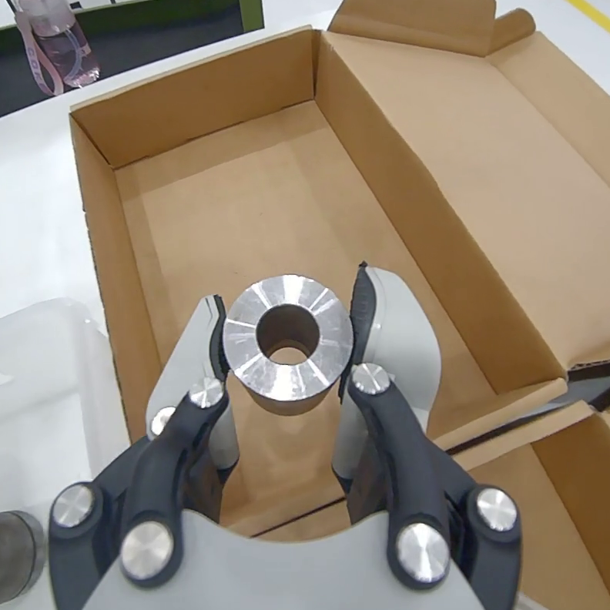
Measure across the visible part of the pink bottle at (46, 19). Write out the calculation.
Actual size ≈ 9.0 cm
Edge pixels: (21, 31), (70, 9)
Size in the image = √((70 − 21)² + (31 − 9)²) = 54 px
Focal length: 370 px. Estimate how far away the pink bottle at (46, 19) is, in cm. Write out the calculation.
Depth = focal length × actual size ÷ size in the image = 370 × 9.0 ÷ 54 = 61.7 cm
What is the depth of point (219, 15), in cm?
73.4
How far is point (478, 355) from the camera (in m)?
0.239
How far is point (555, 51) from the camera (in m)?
0.357
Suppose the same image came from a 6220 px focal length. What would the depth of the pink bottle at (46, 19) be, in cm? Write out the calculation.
Depth = focal length × actual size ÷ size in the image = 6220 × 9.0 ÷ 54 = 1036.7 cm
